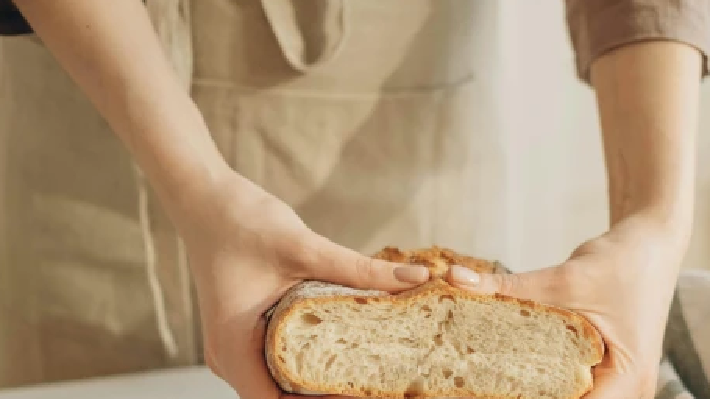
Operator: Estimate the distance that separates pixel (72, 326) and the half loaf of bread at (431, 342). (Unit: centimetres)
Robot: Roughly 45.2 cm.
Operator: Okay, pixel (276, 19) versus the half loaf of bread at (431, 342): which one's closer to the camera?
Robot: The half loaf of bread at (431, 342).
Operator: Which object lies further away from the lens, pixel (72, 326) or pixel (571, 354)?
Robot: Pixel (72, 326).
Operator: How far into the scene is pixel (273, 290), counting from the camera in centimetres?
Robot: Roughly 90.4 cm.
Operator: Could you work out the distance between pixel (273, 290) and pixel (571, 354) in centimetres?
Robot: Roughly 18.3 cm.
